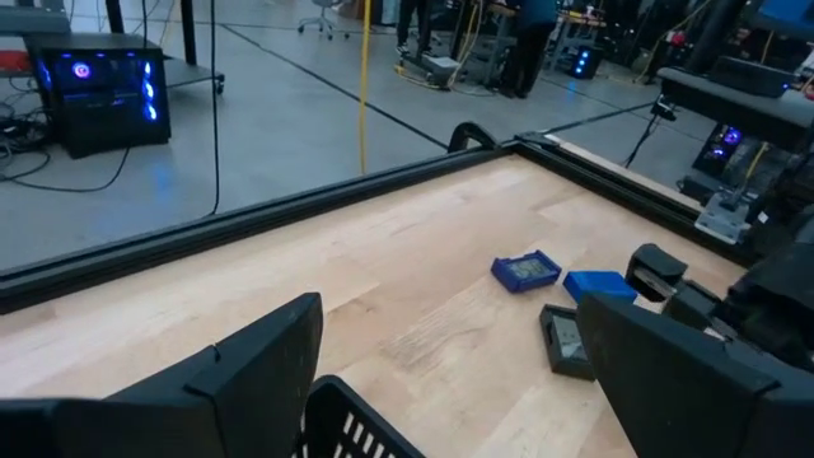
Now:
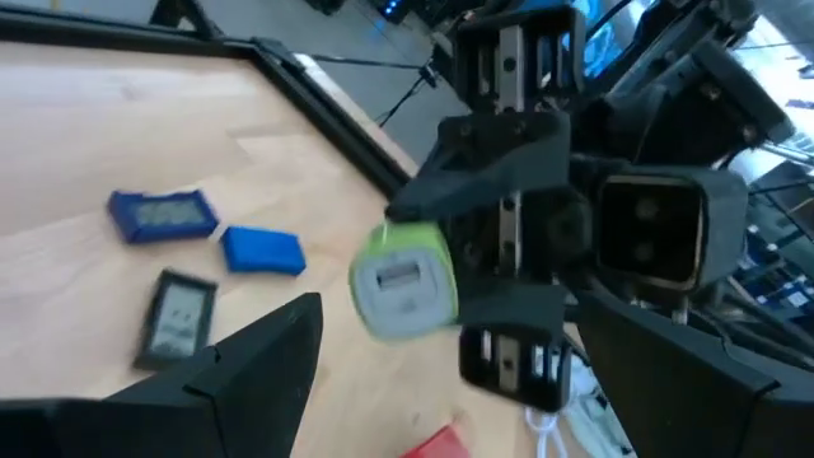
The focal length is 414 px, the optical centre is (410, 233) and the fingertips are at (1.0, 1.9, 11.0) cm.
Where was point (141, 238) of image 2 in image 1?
[521, 287]
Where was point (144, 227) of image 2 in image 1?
[520, 279]
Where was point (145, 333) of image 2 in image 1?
[552, 348]
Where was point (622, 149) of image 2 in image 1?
out of view
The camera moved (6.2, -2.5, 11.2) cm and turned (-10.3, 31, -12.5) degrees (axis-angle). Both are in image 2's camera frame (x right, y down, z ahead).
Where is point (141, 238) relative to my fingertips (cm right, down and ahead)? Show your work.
In image 1: (521, 287)
Lens distortion: small
With the camera's turn undone = (521, 287) rotated by (10.3, -31, 12.5) degrees = (286, 209)
Parallax in x = 286 - 141 = 145 px
Pixels from centre = 286 - 410 = -124 px
Depth = (focal length * move right - pixels from centre * move ahead) / parallax = (414 * 6.2 - (-124) * 11.2) / 145 = (2566.8 - (-1388.8)) / 145 = 3955.6 / 145 = 27.3 cm
Right of the camera: about -17.9 cm
Down from the camera: about 0.3 cm
Offset = (right, down, depth) - fingertips = (-17.9, 0.3, 27.3) - (1.0, 1.9, 11.0) = (-18.9, -1.6, 16.3) cm
Between the fingers? no
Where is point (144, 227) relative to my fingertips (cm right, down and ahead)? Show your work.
In image 1: (520, 279)
Lens distortion: small
With the camera's turn undone = (520, 279) rotated by (10.3, -31, 12.5) degrees = (287, 201)
Parallax in x = 287 - 144 = 143 px
Pixels from centre = 287 - 410 = -123 px
Depth = (focal length * move right - pixels from centre * move ahead) / parallax = (414 * 6.2 - (-123) * 11.2) / 143 = (2566.8 - (-1377.6)) / 143 = 3944.4 / 143 = 27.6 cm
Right of the camera: about -17.9 cm
Down from the camera: about -0.4 cm
Offset = (right, down, depth) - fingertips = (-17.9, -0.4, 27.6) - (1.0, 1.9, 11.0) = (-18.9, -2.3, 16.6) cm
Between the fingers? no
